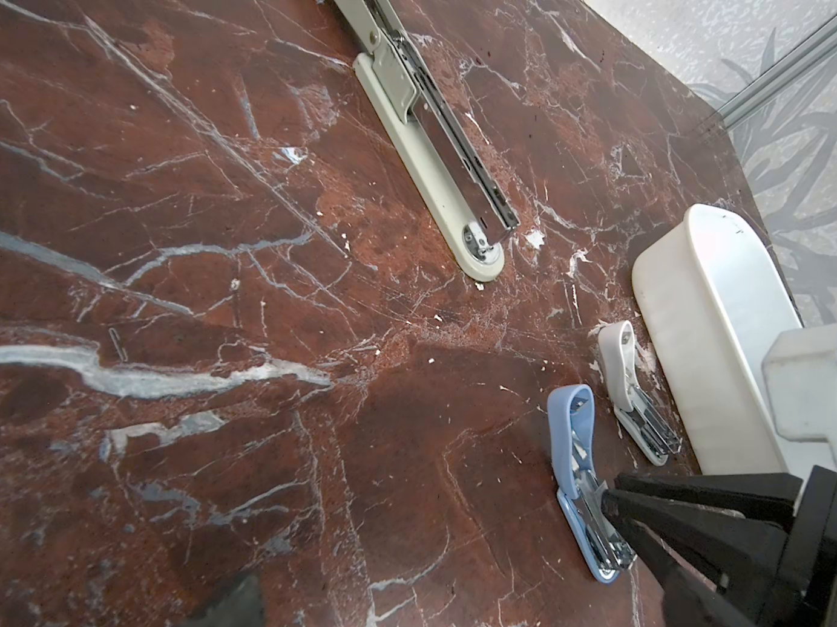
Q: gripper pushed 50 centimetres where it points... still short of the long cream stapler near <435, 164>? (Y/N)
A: N
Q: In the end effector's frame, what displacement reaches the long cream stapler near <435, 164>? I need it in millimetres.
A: 13 millimetres left; 76 millimetres up; 220 millimetres forward
